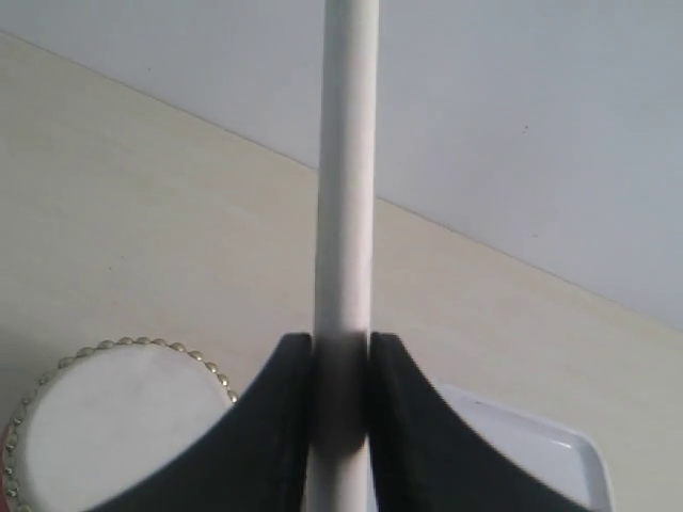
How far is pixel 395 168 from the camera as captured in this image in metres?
0.623

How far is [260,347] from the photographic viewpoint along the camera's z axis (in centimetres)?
47.5

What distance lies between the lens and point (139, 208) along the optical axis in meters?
0.535

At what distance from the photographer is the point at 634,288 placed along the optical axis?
0.655 meters

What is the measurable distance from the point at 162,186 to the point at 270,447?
0.532 m

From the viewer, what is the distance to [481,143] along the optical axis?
573 millimetres

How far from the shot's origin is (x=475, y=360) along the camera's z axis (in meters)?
0.555

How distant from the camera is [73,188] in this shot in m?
0.523

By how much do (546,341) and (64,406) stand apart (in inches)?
19.94

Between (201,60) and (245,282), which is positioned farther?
(201,60)

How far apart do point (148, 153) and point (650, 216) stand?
0.560 m

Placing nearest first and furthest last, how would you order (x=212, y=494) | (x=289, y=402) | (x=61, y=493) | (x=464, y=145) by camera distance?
(x=212, y=494), (x=289, y=402), (x=61, y=493), (x=464, y=145)

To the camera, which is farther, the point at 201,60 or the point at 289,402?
the point at 201,60

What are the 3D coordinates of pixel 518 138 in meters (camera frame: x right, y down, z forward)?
(0.188, -0.100, 0.559)

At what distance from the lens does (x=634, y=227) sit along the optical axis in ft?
1.961

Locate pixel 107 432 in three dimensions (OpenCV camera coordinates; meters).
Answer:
(-0.125, 0.107, 0.285)

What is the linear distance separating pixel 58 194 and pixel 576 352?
0.584 meters

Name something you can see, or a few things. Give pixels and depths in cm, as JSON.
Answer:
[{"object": "tray", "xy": [538, 448], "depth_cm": 50.4}, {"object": "held drumstick", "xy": [348, 159], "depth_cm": 11.4}, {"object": "red drum", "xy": [118, 410], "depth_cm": 29.4}]
